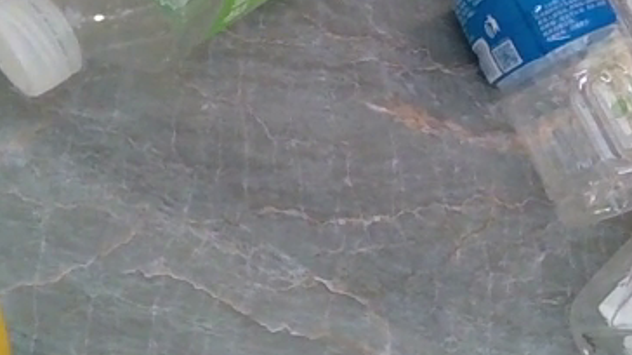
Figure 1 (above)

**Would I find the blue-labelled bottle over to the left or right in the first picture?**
right

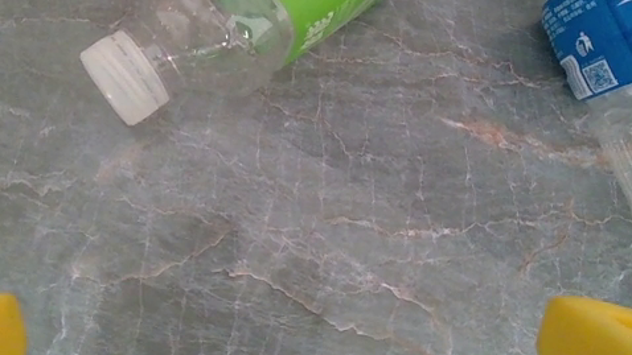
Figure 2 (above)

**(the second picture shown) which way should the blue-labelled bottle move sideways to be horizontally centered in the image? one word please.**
left

